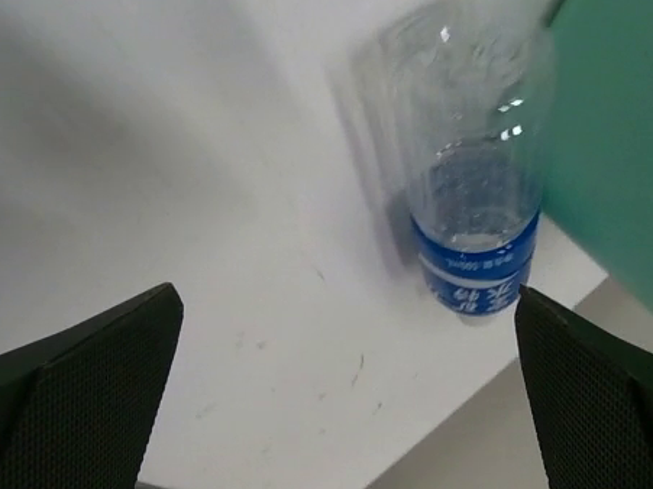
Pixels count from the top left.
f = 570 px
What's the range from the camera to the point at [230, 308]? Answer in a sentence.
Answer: It's roughly 11 inches from the lens.
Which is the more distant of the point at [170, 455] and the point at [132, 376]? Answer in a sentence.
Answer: The point at [170, 455] is deeper.
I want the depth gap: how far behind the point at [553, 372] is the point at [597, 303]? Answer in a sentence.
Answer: It's 21 inches deeper.
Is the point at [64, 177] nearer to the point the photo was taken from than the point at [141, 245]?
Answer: yes
